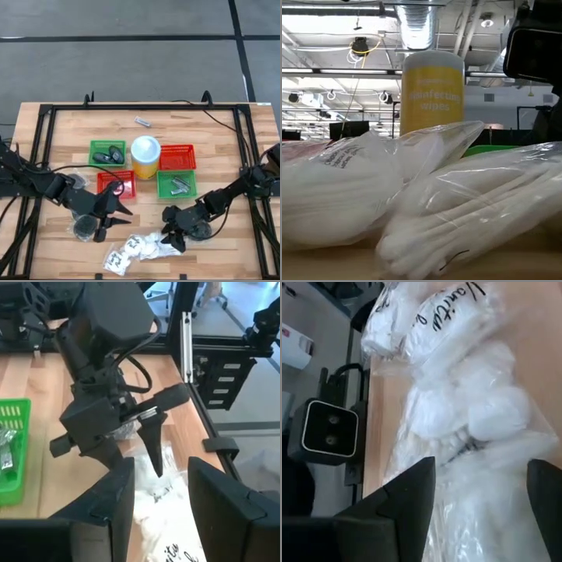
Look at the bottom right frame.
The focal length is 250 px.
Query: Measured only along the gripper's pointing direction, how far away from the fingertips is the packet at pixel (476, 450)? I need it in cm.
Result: 1.7cm along the approach axis.
